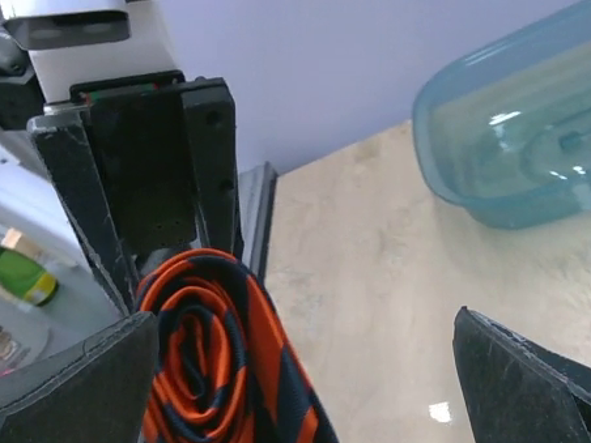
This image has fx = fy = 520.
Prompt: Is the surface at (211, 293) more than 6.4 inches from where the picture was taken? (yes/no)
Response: yes

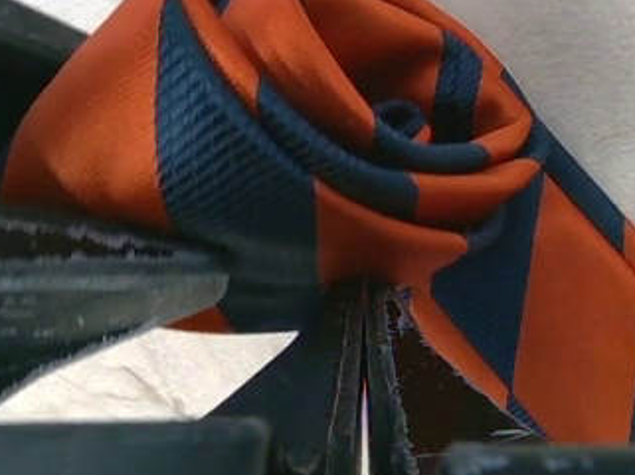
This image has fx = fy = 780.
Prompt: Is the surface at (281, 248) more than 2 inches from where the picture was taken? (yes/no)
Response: yes

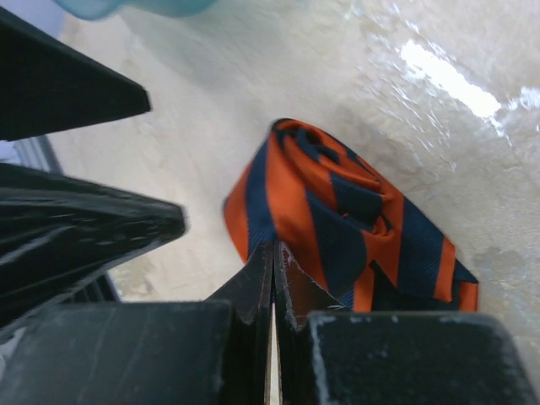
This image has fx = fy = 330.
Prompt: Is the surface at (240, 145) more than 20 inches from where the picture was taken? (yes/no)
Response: no

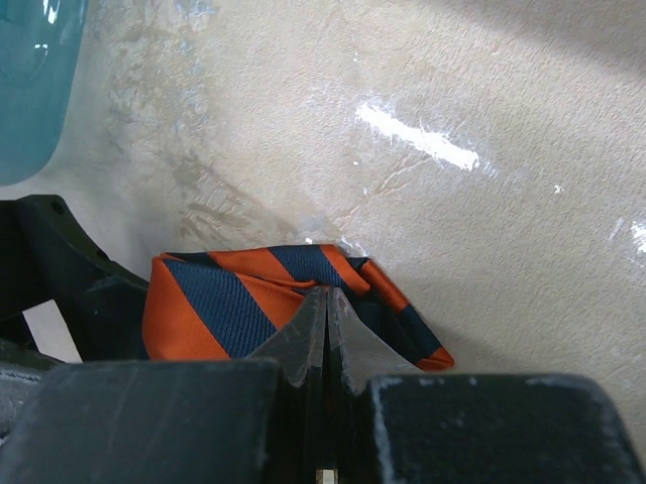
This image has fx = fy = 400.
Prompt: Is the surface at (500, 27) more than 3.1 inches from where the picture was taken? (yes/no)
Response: yes

